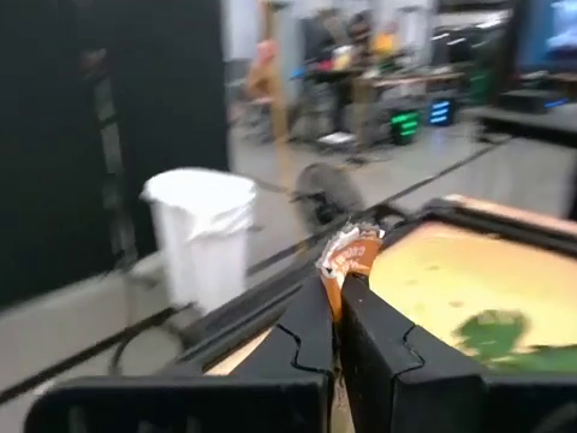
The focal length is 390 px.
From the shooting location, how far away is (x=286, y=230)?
8.886 feet

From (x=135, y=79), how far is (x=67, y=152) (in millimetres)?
475

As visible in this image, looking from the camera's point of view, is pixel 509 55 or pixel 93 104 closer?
pixel 509 55

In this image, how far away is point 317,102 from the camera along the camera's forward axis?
452.0 centimetres

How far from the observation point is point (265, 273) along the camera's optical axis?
7.243ft

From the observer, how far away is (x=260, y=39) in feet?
15.079

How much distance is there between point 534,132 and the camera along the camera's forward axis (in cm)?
101.8

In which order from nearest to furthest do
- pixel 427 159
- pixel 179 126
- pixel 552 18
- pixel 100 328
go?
pixel 552 18 < pixel 100 328 < pixel 179 126 < pixel 427 159

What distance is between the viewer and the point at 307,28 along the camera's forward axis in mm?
4376

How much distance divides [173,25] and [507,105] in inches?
64.83

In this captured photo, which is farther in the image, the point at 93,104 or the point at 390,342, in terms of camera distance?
the point at 93,104

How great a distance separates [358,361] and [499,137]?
1252 millimetres

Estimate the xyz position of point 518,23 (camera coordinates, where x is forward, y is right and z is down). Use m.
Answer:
(0.984, 0.589, -0.493)

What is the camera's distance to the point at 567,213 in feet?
3.089

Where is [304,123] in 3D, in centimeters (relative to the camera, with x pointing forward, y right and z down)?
(474.4, 19.9, -113.0)

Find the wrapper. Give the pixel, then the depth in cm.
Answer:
(343, 271), 10.4 cm

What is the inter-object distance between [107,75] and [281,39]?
311.4 centimetres

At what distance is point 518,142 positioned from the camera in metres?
1.074
